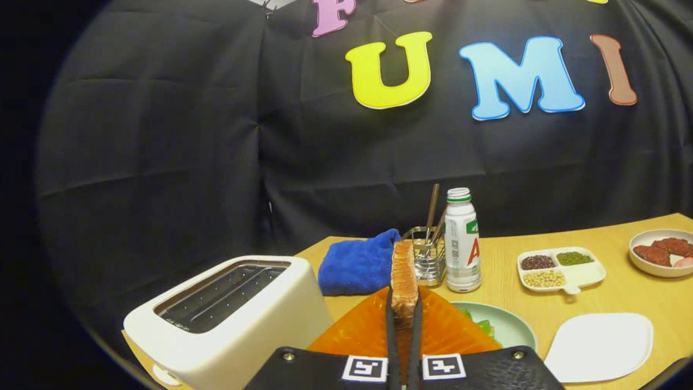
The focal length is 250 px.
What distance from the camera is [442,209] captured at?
728mm

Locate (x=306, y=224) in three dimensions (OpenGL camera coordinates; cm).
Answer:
(-16.2, -13.4, -99.8)

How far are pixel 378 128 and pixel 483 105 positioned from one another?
337 millimetres

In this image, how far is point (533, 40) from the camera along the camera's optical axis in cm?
47.4

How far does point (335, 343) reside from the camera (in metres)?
0.084

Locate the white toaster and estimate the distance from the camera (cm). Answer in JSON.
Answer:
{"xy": [229, 322], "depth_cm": 14.1}

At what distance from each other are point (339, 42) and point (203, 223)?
0.914 m

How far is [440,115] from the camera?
681 millimetres

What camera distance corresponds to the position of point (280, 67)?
3.085 ft

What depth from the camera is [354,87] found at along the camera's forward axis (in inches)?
31.52

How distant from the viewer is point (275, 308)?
17.3cm

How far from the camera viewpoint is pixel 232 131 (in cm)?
93.5

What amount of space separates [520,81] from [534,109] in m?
0.107

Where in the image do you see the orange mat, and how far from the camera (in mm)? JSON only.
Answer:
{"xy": [368, 330], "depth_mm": 94}

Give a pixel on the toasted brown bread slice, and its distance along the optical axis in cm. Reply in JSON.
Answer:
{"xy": [404, 279], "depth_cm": 13.5}

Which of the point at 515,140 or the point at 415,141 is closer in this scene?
the point at 515,140

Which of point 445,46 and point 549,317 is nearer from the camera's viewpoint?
point 549,317

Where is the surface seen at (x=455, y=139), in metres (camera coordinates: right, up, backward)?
(0.311, 0.187, -0.673)

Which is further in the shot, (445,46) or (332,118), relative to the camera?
(332,118)

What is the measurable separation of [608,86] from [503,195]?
565 mm
